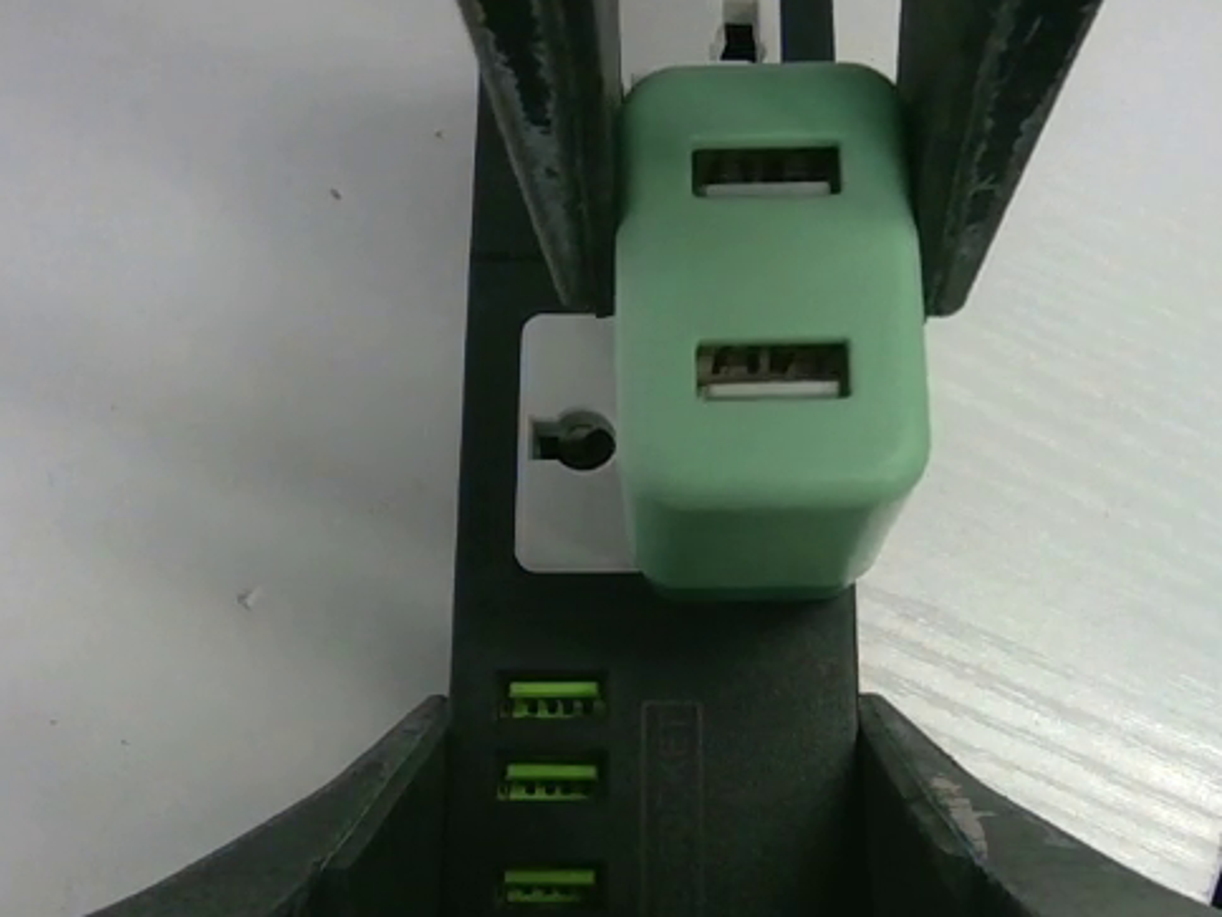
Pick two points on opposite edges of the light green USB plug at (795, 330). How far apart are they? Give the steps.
True size: about 2.4 cm
Endpoints: (617, 330), (922, 330)
Size in pixels = 922 - 617 = 305 px
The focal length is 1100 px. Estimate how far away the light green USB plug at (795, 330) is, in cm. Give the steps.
Depth = focal length * true size / size in pixels = 1100 * 2.4 / 305 = 8.7 cm
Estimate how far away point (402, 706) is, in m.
0.164
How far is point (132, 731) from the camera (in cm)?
16.1
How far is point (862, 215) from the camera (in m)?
0.088
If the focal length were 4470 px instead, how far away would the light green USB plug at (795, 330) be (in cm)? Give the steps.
Depth = focal length * true size / size in pixels = 4470 * 2.4 / 305 = 35.2 cm
